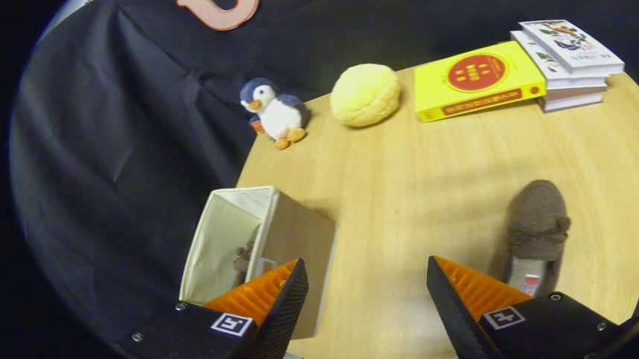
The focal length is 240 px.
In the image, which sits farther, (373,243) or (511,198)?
(373,243)

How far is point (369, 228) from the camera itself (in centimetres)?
41.6

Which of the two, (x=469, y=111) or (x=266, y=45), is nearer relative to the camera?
(x=469, y=111)

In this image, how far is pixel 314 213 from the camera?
0.402 metres

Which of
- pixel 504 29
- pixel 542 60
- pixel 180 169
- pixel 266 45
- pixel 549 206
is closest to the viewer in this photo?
pixel 549 206

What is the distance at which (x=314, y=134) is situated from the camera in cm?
65.9

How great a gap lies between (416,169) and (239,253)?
401 millimetres

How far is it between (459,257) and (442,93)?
35.4 cm

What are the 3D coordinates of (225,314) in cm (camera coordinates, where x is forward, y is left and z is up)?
(7.8, 4.0, -6.1)

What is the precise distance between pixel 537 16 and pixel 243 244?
0.972 metres

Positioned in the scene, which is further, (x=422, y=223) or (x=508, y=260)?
(x=422, y=223)

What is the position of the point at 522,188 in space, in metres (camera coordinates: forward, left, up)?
(0.279, -0.304, -0.022)

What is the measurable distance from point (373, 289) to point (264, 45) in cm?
87.3

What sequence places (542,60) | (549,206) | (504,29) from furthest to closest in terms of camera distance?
(504,29)
(542,60)
(549,206)

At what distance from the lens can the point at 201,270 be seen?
0.392 m

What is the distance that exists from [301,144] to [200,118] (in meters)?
0.638

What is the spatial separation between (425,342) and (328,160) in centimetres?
47.2

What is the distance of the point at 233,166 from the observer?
3.815 feet

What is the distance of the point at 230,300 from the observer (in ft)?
0.324

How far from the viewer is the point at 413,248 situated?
347mm

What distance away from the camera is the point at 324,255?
1.338 ft

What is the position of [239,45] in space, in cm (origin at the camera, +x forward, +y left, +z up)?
(75.7, 32.9, 55.8)

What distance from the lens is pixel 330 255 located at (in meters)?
0.424
